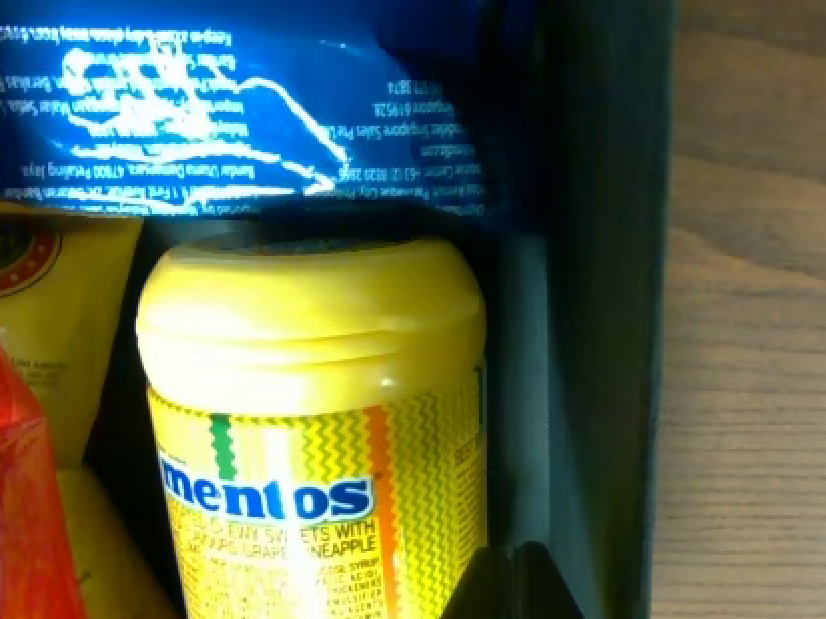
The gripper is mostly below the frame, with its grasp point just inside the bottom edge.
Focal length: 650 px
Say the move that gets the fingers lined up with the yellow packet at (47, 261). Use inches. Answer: 3.3 inches to the left; 1.5 inches up
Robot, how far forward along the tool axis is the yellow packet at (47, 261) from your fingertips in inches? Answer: 1.7 inches
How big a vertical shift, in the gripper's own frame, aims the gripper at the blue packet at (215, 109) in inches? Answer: 2.6 inches up
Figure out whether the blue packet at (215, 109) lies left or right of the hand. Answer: left
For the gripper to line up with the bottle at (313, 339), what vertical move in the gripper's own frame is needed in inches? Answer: 1.4 inches up
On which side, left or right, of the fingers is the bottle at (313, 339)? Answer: left
